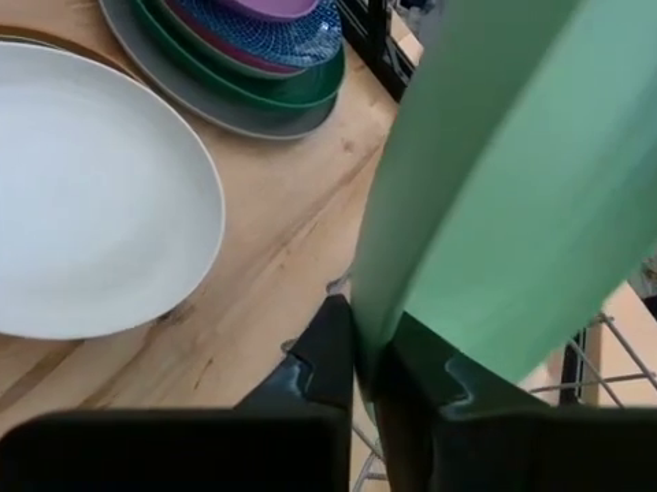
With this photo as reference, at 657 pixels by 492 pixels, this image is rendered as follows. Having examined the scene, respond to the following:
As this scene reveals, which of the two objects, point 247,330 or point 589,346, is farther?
point 589,346

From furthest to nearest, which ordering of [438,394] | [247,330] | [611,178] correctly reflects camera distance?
[247,330]
[611,178]
[438,394]

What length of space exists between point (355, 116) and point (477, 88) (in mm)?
500

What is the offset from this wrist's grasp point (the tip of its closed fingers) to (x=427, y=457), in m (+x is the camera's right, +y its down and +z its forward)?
(0.007, 0.010, -0.050)

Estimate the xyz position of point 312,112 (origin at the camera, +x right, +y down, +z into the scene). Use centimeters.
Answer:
(-1.7, -13.8, 46.2)

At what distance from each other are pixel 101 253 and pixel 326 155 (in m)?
0.276

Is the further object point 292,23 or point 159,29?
point 292,23

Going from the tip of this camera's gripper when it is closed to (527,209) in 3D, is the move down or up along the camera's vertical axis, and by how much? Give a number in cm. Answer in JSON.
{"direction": "up", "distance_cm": 3.0}

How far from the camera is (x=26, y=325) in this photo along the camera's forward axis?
20.1cm

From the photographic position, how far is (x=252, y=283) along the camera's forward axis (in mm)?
358

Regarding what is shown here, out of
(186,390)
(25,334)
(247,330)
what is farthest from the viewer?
(247,330)

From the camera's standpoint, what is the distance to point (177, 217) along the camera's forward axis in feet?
0.984

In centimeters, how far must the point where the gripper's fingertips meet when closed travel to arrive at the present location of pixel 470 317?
6.4

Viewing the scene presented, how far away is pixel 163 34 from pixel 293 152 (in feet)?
0.521

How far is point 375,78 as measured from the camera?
24.36 inches

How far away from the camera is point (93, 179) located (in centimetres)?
28.6

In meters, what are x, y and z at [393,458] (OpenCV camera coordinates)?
(0.011, 0.036, 0.075)

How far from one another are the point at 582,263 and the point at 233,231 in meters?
0.263

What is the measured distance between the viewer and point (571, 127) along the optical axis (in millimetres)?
130

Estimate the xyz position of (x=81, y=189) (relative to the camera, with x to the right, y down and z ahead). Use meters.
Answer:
(-0.159, -0.037, 0.279)

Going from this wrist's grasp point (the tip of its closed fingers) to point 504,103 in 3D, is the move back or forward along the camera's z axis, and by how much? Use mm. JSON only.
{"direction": "back", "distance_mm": 46}

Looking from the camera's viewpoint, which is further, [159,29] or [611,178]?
[159,29]

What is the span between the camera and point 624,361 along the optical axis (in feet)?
2.539

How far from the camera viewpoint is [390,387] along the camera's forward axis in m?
0.075

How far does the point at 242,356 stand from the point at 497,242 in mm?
232

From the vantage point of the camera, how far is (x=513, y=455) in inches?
1.57

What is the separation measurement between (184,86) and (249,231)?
13.3 cm
